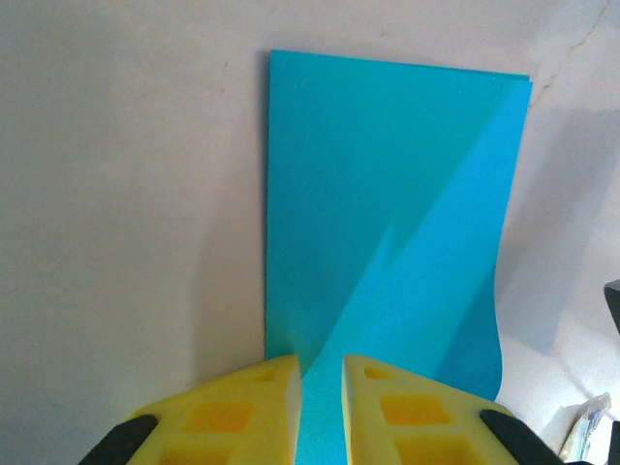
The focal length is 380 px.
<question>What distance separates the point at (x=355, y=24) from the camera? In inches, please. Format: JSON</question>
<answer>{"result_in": 3.0}</answer>
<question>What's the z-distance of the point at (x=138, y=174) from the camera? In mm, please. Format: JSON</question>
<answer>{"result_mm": 59}</answer>
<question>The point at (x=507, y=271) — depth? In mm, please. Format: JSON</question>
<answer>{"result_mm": 152}</answer>
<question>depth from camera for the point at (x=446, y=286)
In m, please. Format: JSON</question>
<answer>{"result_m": 0.126}</answer>
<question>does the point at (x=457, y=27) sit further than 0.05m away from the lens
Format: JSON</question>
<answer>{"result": true}</answer>
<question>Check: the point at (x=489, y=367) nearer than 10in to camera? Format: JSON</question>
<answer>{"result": true}</answer>
